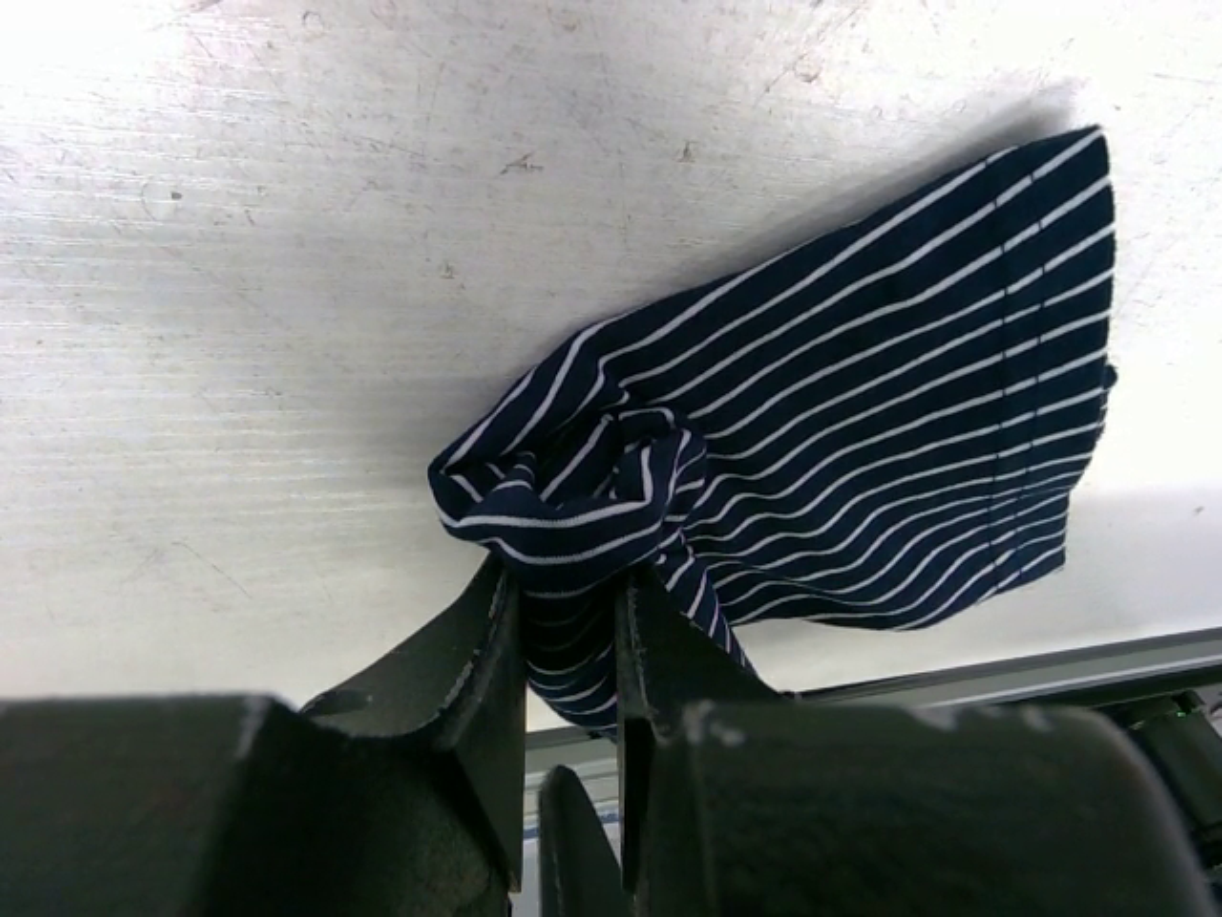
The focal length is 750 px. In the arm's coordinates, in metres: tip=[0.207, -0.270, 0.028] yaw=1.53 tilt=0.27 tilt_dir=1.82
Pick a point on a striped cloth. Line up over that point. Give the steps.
Striped cloth: pixel (846, 430)
Where the gripper would land: (581, 553)
Offset right in the picture: about 0.059 m
Offset up in the picture: about 0.012 m
Picture right, in the arm's axes = (cos(yaw), sin(yaw)) = (cos(1.53), sin(1.53)) = (0.041, 0.999)
Picture up, in the arm's axes = (-sin(yaw), cos(yaw)) = (-0.999, 0.041)
Move = offset right * picture right + offset up * picture up = 0.059 * (0.041, 0.999) + 0.012 * (-0.999, 0.041) = (-0.010, 0.059) m
Goal = tip + move = (0.207, -0.270) + (-0.010, 0.059) = (0.197, -0.211) m
Length of the move = sqrt((-0.010)^2 + 0.059^2) = 0.060 m
Lined up before the move (within 0.02 m)? 0.060 >= 0.02, so no
